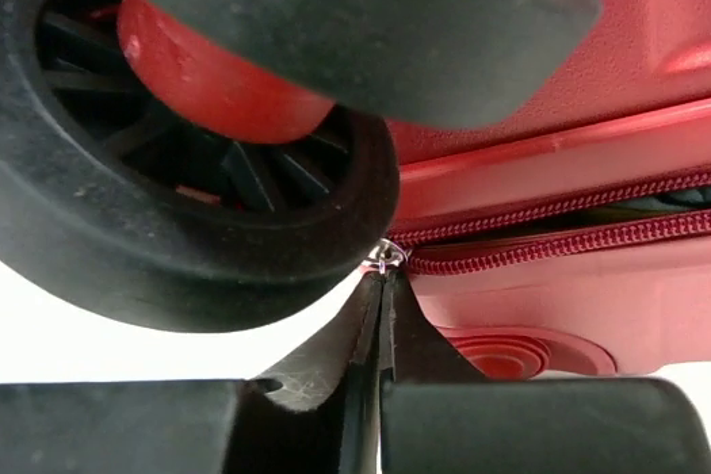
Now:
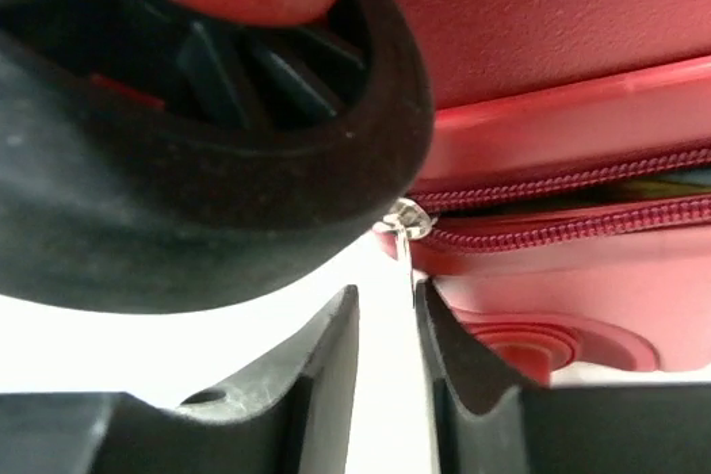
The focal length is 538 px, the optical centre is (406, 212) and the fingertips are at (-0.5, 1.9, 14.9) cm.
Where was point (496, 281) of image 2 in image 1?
[467, 299]
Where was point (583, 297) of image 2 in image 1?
[544, 311]
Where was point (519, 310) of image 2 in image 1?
[490, 324]
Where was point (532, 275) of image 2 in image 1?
[497, 293]
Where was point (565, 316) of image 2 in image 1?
[531, 328]
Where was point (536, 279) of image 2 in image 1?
[502, 297]
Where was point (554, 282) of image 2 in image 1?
[518, 299]
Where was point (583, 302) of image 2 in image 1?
[545, 316]
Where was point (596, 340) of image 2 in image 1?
[561, 349]
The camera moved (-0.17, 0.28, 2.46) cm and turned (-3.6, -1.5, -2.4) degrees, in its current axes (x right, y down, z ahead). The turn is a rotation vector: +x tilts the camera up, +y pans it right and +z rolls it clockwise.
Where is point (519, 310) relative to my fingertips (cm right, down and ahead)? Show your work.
In image 1: (490, 324)
Lens distortion: small
Corrected for the turn = (490, 324) rotated by (3.6, 1.5, 2.4) degrees = (499, 293)
Parallax in x = 499 - 519 = -20 px
Pixels from centre = 499 - 406 = 93 px
Depth = (focal length * move right - pixels from centre * move ahead) / parallax = (538 * (-0.17) - 93 * 2.46) / (-20) = (-91.46 - 228.78) / (-20) = -320.24 / (-20) = 16.0 cm
Right of the camera = (x - centre x) * depth / focal length = (519 - 406) * 16.0 / 538 = 3.4 cm
Down from the camera = (y - centre y) * depth / focal length = (310 - 212) * 16.0 / 538 = 2.9 cm
From the fingertips = (right, down, depth) - fingertips = (3.4, 2.9, 16.0) - (-0.5, 1.9, 14.9) = (3.9, 1.0, 1.1) cm
Between the fingers? maybe
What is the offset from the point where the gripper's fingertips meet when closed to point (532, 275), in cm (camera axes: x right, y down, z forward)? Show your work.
In image 1: (497, 293)
Lens distortion: small
Corrected for the turn = (497, 293) rotated by (3.6, 1.5, 2.4) degrees = (508, 263)
Parallax in x = 508 - 532 = -24 px
Pixels from centre = 508 - 406 = 102 px
Depth = (focal length * move right - pixels from centre * move ahead) / parallax = (538 * (-0.17) - 102 * 2.46) / (-24) = (-91.46 - 250.92) / (-24) = -342.38 / (-24) = 14.3 cm
Right of the camera = (x - centre x) * depth / focal length = (532 - 406) * 14.3 / 538 = 3.3 cm
Down from the camera = (y - centre y) * depth / focal length = (275 - 212) * 14.3 / 538 = 1.7 cm
From the fingertips = (right, down, depth) - fingertips = (3.3, 1.7, 14.3) - (-0.5, 1.9, 14.9) = (3.8, -0.2, -0.6) cm
Between the fingers? maybe
